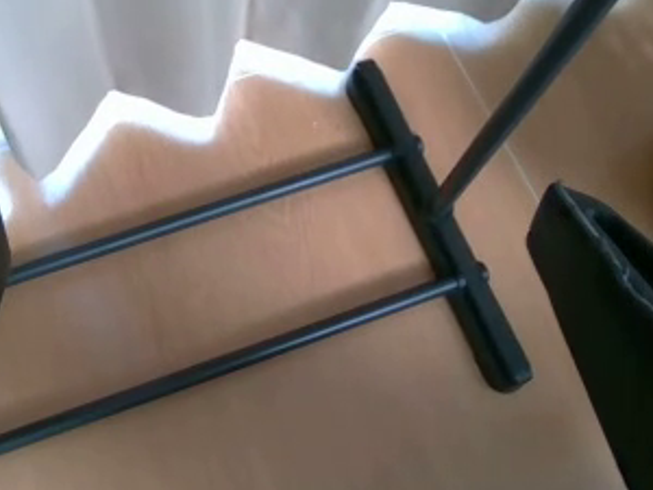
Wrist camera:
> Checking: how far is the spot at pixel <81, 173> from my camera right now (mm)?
It's about 813 millimetres away.
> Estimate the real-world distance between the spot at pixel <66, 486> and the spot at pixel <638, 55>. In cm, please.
The distance is about 88.3 centimetres.
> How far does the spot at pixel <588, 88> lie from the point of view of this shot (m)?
Approximately 0.966 metres.
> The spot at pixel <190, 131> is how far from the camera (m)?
About 0.857 metres.
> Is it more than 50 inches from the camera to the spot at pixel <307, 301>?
No
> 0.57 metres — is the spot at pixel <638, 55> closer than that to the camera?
No
